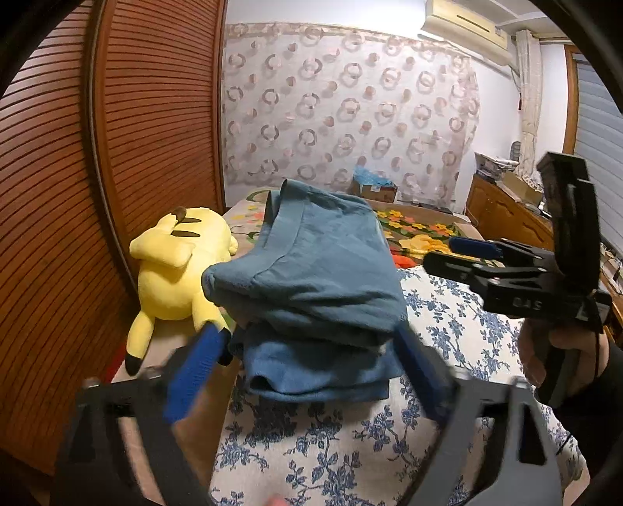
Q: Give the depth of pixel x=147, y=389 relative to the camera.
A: It's 0.061 meters away.
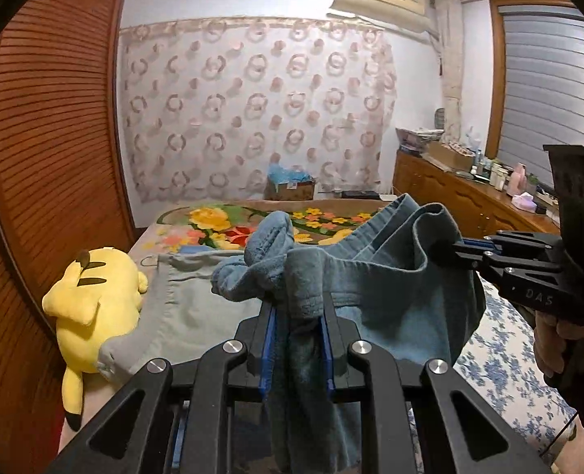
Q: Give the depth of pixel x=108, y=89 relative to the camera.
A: It's 0.718 meters away.
